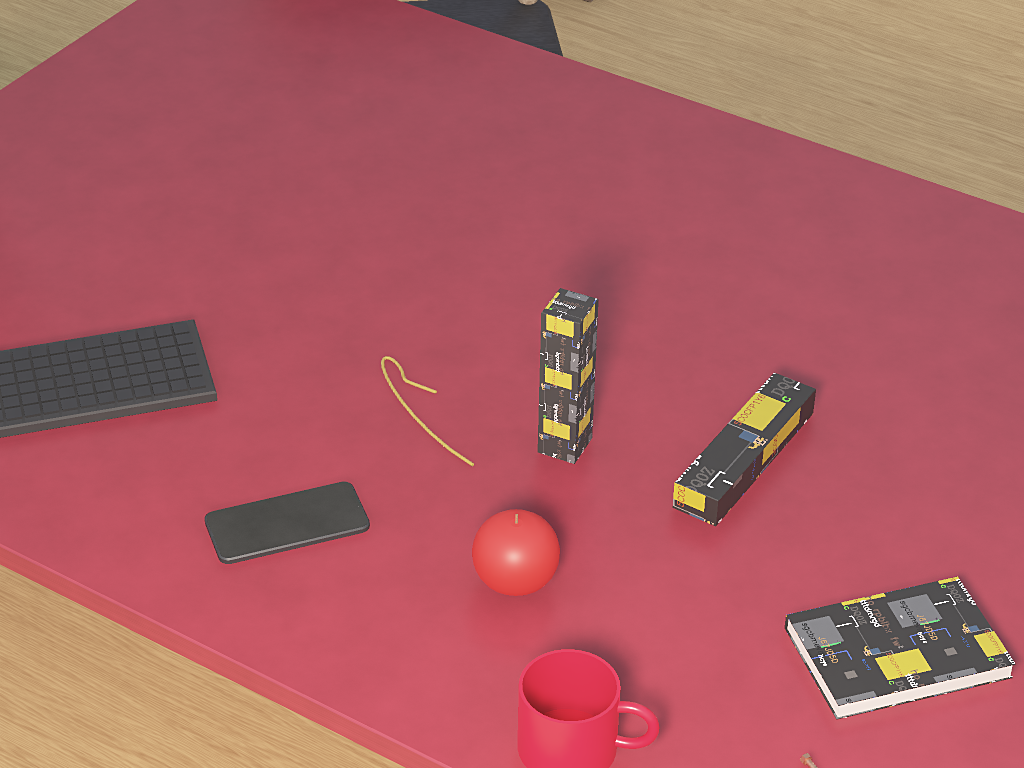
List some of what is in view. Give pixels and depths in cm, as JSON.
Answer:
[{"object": "phone", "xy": [286, 522], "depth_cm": 229.1}, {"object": "mug", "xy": [574, 699], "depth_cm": 210.2}]

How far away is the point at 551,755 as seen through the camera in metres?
2.027

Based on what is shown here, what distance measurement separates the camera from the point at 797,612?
7.181 feet

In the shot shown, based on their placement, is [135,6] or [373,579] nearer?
[373,579]

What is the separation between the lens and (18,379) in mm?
2443

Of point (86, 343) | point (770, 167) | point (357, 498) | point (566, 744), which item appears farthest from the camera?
point (770, 167)

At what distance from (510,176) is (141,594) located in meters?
0.792

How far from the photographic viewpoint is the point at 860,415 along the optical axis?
244.2 centimetres

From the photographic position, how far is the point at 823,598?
2.231 metres

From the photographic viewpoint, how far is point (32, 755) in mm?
2888

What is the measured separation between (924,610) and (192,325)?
0.847m

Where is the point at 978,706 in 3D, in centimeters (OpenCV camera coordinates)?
(42.3, 29.3, 212.5)

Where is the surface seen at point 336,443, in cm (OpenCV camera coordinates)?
(-18.0, 6.1, 239.6)

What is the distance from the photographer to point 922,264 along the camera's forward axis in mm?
2650

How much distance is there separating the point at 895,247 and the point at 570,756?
895mm

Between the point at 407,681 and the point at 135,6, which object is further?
the point at 135,6

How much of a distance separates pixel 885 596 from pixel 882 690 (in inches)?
4.81

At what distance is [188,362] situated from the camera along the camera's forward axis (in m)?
2.468
